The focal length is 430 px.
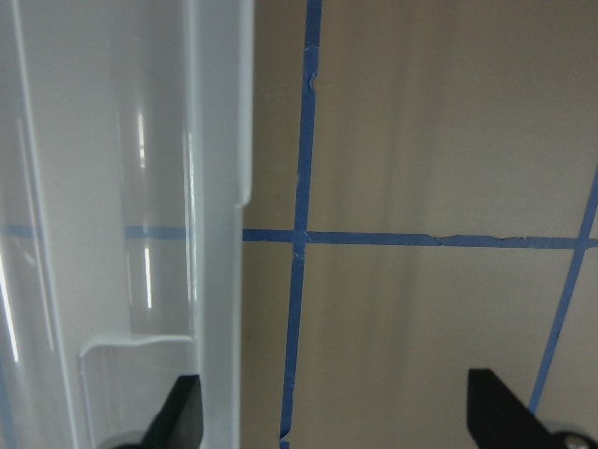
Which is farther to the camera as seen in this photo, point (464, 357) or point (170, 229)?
point (464, 357)

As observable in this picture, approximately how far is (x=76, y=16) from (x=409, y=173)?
0.249 meters

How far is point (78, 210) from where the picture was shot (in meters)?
0.314

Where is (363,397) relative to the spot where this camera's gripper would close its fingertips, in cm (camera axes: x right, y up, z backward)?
(4.5, -10.0, -23.8)

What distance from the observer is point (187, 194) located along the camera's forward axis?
12.51 inches

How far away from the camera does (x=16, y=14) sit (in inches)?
10.55

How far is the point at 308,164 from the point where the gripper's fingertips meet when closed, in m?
0.189

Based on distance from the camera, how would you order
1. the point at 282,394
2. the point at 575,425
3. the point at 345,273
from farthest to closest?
1. the point at 575,425
2. the point at 282,394
3. the point at 345,273

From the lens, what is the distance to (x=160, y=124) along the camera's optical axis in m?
0.299

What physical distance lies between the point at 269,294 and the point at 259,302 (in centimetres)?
1.1

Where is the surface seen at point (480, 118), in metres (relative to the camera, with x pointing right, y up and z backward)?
(0.132, 0.078, -0.320)

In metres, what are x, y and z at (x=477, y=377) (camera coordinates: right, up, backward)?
(0.056, -0.048, -0.138)

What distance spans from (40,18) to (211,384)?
0.301 meters

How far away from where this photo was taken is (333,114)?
0.309m

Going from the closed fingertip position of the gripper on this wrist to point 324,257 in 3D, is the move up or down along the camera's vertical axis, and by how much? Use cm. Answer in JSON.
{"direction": "up", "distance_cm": 3.1}

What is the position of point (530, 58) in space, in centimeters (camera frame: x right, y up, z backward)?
(16.3, 11.8, -30.9)

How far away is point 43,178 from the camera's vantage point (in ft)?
0.995

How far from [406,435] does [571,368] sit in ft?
0.554

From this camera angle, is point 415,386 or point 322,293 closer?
point 322,293

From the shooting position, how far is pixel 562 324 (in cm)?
39.2

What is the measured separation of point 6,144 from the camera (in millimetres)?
293

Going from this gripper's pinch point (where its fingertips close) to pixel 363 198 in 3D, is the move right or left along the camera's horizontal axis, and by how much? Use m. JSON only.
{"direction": "right", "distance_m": 0.036}

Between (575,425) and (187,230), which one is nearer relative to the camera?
(187,230)

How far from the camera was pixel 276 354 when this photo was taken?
37.3 centimetres

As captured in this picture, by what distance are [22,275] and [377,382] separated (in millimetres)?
305

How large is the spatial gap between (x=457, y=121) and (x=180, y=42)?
0.660 ft

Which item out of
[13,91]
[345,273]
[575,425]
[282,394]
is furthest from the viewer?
[575,425]
